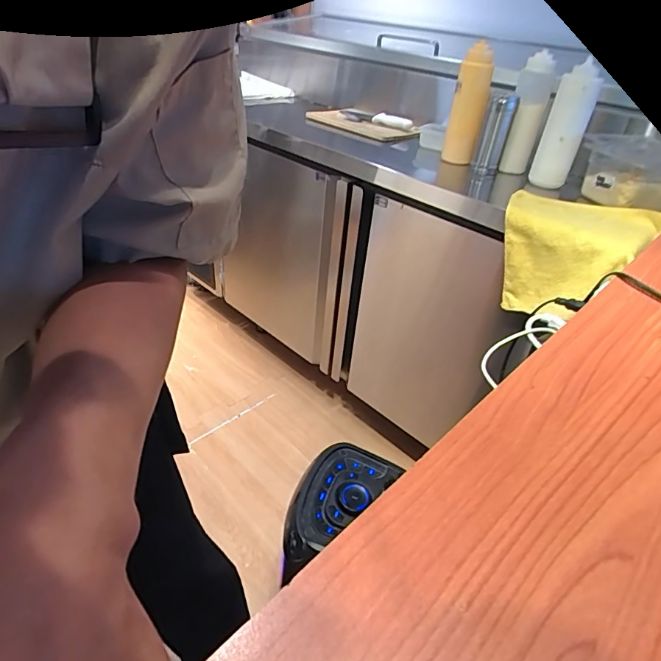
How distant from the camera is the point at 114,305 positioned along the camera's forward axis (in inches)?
9.58

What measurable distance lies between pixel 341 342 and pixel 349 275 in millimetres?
228

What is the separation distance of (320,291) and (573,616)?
3.619 ft

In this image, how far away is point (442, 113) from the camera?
2443 millimetres

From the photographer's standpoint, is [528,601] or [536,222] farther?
[536,222]

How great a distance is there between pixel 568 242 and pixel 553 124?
0.988 ft

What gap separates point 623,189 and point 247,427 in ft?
3.806

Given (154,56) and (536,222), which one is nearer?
(154,56)

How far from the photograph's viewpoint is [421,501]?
0.222 metres

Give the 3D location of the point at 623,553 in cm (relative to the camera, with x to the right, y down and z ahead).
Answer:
(13.7, 10.4, 20.7)

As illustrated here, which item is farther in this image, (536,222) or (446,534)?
(536,222)

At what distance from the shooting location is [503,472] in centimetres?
24.0

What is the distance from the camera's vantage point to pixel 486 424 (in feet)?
0.882

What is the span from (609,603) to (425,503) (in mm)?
84

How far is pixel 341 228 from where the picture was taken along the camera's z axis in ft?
3.655

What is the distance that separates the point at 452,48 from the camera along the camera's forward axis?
1118 millimetres

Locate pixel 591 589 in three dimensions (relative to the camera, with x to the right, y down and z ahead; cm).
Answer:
(11.4, 11.3, 19.3)

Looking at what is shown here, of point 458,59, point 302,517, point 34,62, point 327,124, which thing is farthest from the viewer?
point 327,124

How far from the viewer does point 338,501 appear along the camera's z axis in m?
0.690

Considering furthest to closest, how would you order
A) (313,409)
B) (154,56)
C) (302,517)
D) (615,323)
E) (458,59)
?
1. (313,409)
2. (458,59)
3. (302,517)
4. (615,323)
5. (154,56)

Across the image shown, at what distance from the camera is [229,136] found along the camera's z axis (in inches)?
11.05

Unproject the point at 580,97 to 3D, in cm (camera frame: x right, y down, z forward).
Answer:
(46.7, -43.6, 82.7)

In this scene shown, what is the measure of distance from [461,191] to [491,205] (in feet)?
0.271
